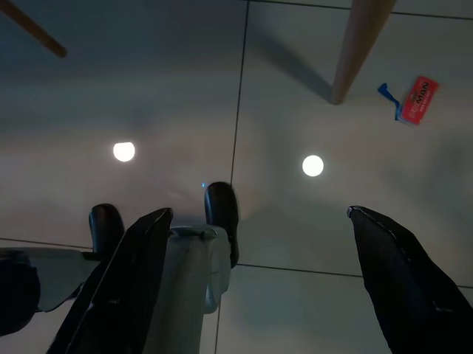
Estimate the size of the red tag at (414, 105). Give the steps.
True size ≈ 9.9 cm
Endpoints: (407, 121), (428, 79)
Size in pixels = √((428 − 407)² + (121 − 79)²) = 47 px
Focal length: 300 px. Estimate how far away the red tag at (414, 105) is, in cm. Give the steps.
Distance = focal length × true size / size in pixels = 300 × 9.9 / 47 = 63.2 cm
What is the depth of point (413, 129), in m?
0.633
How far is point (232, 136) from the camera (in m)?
0.660
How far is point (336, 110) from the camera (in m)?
0.641
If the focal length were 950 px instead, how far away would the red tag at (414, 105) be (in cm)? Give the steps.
Distance = focal length × true size / size in pixels = 950 × 9.9 / 47 = 200.1 cm
